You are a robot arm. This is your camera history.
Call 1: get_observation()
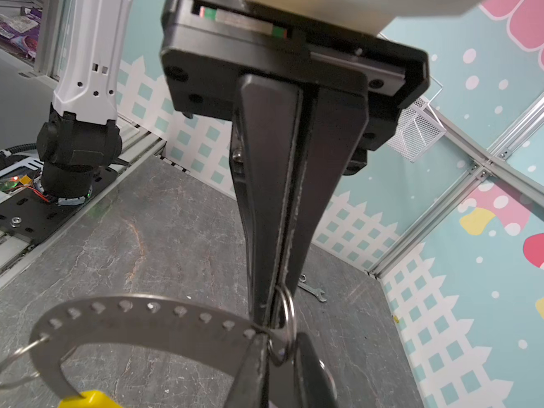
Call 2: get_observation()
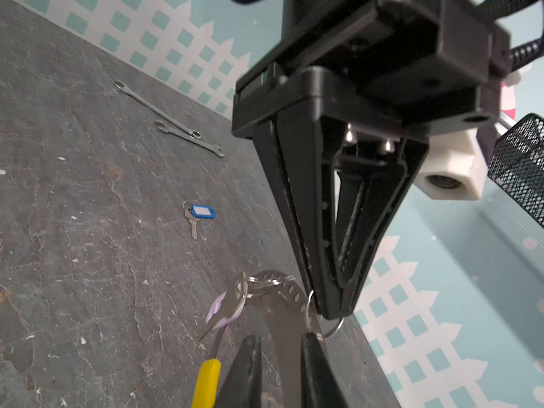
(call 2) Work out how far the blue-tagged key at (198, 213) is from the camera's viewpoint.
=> about 42.6 centimeters
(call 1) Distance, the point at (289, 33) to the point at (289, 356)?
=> about 10.7 centimeters
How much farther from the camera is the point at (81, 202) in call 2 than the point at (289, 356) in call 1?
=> 21.3 centimeters
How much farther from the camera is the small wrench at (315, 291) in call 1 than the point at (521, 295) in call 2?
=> 17.2 centimeters
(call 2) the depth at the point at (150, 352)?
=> about 26.6 centimeters
